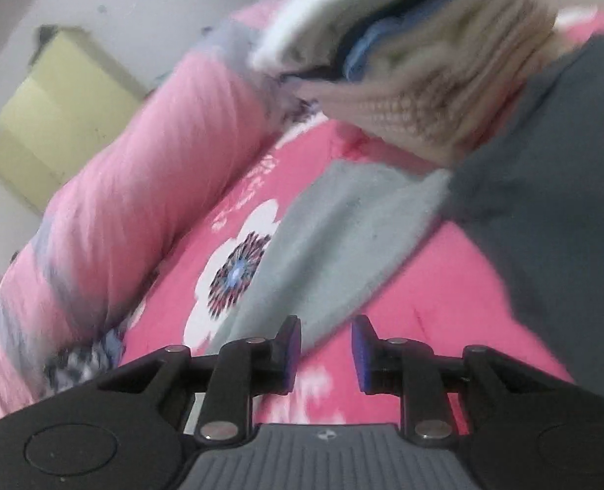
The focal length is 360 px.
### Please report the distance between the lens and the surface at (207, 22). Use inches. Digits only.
83.5

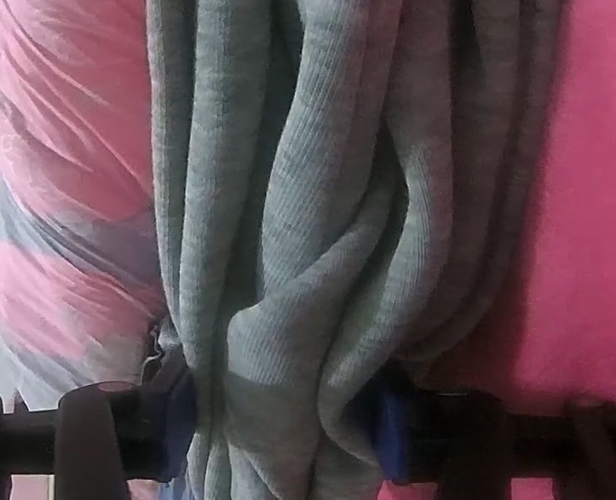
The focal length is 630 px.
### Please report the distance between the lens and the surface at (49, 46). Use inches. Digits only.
26.7

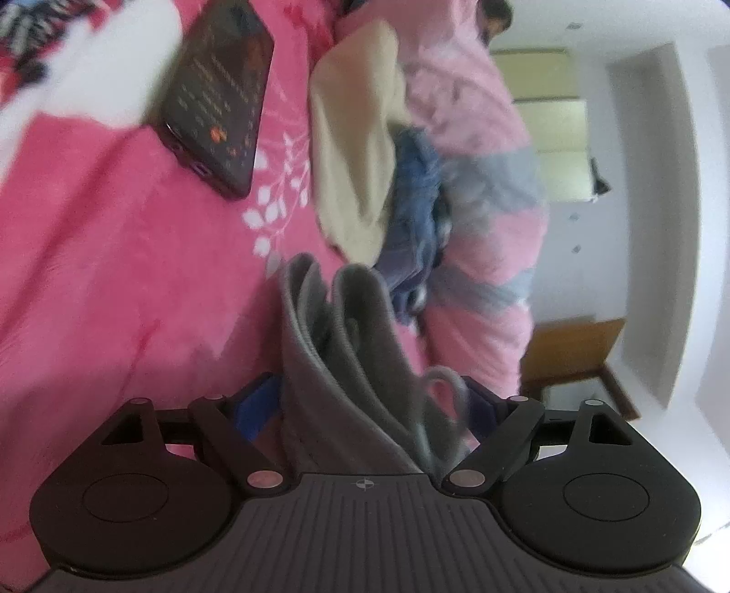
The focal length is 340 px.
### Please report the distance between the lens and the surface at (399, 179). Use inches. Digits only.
14.8

